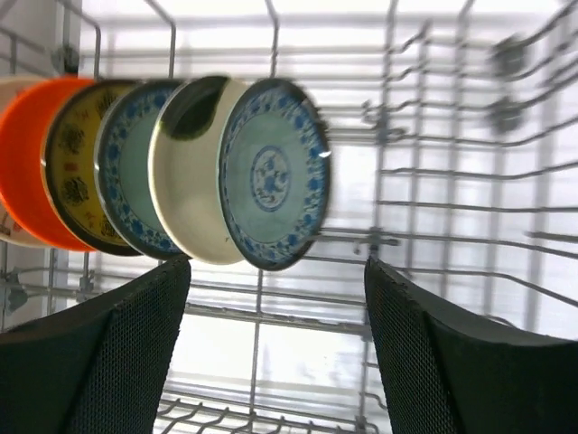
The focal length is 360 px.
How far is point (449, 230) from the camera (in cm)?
35.4
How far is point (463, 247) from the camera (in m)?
0.353
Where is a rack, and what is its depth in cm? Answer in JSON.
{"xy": [522, 124], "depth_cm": 34.4}
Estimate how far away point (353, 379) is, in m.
0.368
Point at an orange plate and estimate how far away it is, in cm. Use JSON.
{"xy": [24, 122], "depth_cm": 26.9}
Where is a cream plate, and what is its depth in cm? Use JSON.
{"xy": [183, 151], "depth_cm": 26.0}
